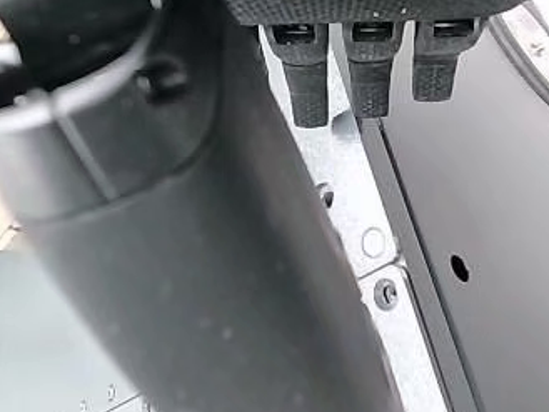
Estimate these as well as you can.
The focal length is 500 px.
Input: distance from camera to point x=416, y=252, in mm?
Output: 217 mm
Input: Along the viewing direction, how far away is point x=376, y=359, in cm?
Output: 9.2 cm
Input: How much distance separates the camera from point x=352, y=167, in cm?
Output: 22.6 cm
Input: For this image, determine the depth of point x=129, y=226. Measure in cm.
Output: 6.3 cm
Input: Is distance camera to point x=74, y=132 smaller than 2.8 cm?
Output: no
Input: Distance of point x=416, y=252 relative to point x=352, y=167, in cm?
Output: 4.7 cm
